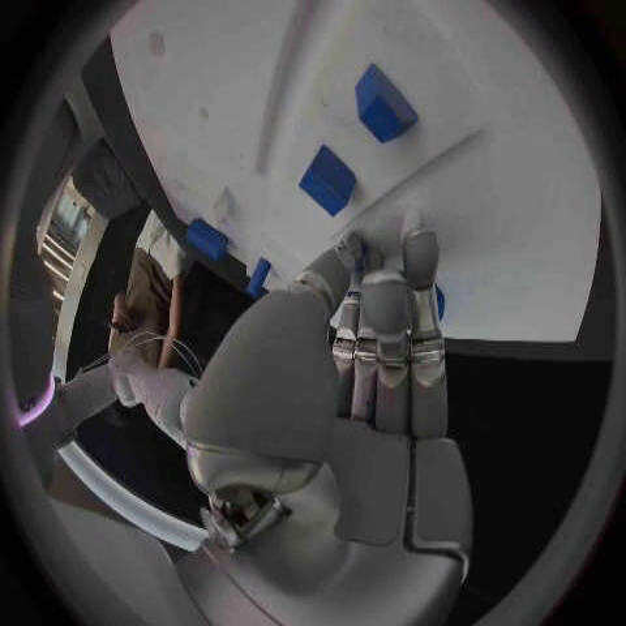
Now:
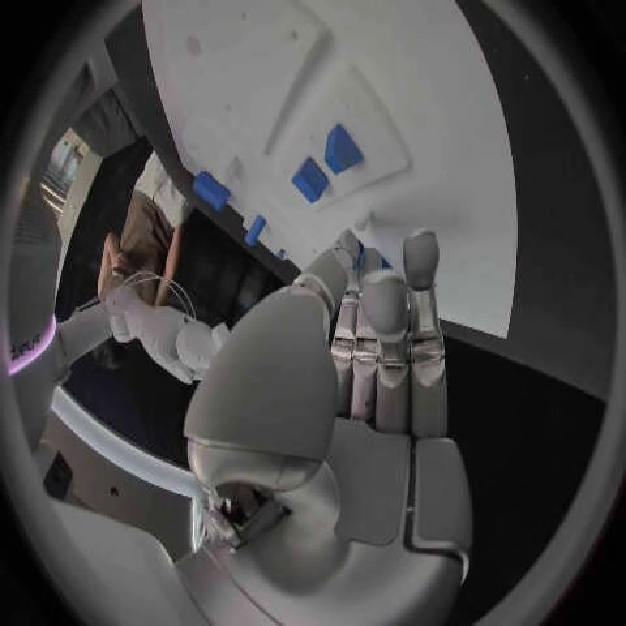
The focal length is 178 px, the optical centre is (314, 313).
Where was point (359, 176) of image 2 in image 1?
[405, 157]
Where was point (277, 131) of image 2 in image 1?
[270, 127]
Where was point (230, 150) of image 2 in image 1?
[217, 180]
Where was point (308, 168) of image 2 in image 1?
[324, 162]
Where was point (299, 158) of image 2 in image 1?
[308, 152]
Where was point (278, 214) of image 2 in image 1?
[284, 251]
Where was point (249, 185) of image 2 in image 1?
[246, 222]
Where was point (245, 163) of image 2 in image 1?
[237, 193]
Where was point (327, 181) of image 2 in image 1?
[354, 179]
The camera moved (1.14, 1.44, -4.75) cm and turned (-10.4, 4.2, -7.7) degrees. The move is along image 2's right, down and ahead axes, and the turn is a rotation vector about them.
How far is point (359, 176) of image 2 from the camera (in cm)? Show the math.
Match in image 1: (405, 157)
Lens distortion: too large to triangulate
Depth ~ 9.4 cm
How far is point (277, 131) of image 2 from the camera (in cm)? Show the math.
Match in image 1: (270, 127)
Lens distortion: too large to triangulate
Depth ~ 10.4 cm
